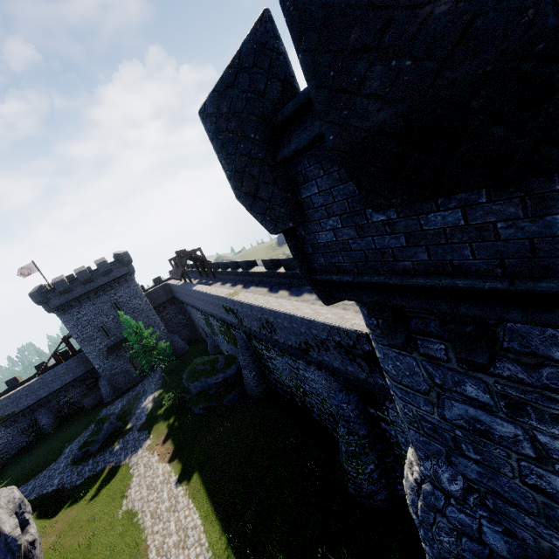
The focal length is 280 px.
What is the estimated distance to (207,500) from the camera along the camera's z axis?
59.1 ft

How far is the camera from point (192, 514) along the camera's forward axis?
17.5 m

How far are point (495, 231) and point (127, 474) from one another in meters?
30.3

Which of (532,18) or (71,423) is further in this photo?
(71,423)

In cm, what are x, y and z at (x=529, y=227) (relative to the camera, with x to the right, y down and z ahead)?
(170, -35, 189)

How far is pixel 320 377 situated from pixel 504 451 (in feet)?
40.3

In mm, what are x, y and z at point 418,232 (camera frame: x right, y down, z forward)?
(1271, -426, 2551)

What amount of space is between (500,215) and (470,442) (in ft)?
12.4

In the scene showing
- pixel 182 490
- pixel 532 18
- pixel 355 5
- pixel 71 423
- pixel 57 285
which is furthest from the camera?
pixel 71 423

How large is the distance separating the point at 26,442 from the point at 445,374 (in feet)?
173

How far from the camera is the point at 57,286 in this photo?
3441 centimetres

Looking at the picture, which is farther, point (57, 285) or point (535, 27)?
point (57, 285)

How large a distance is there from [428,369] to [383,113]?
360 cm

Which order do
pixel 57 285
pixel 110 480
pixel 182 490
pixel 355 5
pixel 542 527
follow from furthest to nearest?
pixel 57 285 > pixel 110 480 > pixel 182 490 > pixel 542 527 > pixel 355 5

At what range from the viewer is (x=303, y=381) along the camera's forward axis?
18.1 m

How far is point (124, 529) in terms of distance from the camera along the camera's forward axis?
1831 cm

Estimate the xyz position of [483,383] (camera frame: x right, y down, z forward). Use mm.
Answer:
(2494, 1266, 3418)

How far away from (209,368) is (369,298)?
1069 inches

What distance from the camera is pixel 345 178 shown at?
9.50 ft

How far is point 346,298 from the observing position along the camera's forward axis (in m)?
4.02

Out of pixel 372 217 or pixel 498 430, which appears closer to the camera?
pixel 372 217

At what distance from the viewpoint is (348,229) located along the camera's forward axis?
3211 millimetres

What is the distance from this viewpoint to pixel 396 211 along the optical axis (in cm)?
262
